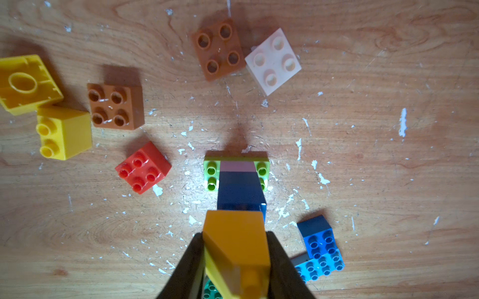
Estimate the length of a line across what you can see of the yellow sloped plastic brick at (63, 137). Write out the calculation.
Real size ≈ 4.2 cm
Edge pixels: (62, 107), (65, 159)
Size in the image = sqrt((65 - 62)^2 + (159 - 107)^2) = 52 px
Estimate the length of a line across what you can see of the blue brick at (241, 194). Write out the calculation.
Real size ≈ 3.1 cm
Edge pixels: (218, 192), (263, 196)
Size in the image = sqrt((263 - 218)^2 + (196 - 192)^2) = 45 px
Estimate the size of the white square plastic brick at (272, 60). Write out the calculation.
Real size ≈ 3.2 cm
Edge pixels: (260, 44), (287, 80)
Size in the image = sqrt((287 - 260)^2 + (80 - 44)^2) = 45 px
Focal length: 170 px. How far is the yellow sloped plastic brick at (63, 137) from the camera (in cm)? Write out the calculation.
Distance from the camera = focal length * real size / size in the image = 170 * 4.2 / 52 = 13.7 cm
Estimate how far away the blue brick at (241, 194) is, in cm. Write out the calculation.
Distance from the camera = focal length * real size / size in the image = 170 * 3.1 / 45 = 11.7 cm
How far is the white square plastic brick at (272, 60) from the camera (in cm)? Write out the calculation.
Distance from the camera = focal length * real size / size in the image = 170 * 3.2 / 45 = 12.1 cm
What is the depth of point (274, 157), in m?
0.171
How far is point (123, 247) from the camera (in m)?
0.201
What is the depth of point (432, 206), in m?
0.198
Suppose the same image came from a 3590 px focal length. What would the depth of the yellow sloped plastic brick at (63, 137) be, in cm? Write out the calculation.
Distance from the camera = focal length * real size / size in the image = 3590 * 4.2 / 52 = 290.0 cm
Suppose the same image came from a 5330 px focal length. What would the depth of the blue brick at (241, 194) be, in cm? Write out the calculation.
Distance from the camera = focal length * real size / size in the image = 5330 * 3.1 / 45 = 367.2 cm
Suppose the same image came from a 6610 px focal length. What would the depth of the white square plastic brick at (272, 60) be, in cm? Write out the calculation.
Distance from the camera = focal length * real size / size in the image = 6610 * 3.2 / 45 = 470.0 cm
